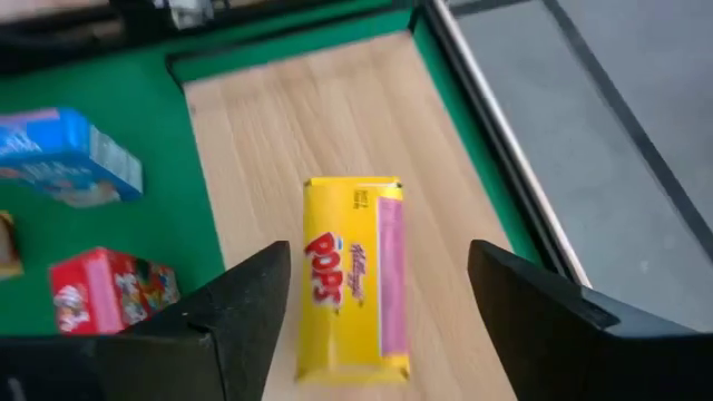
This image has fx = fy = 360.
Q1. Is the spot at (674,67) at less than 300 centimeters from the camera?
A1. Yes

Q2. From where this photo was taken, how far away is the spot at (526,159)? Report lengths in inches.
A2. 17.4 inches from the camera.

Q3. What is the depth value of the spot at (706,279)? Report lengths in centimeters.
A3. 124.2 centimeters from the camera.

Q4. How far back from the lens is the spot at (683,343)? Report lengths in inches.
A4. 1.8 inches from the camera.

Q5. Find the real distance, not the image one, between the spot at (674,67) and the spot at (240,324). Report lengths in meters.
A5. Around 2.115 meters.

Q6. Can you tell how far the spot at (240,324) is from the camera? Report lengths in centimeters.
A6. The camera is 7.0 centimeters from the spot at (240,324).

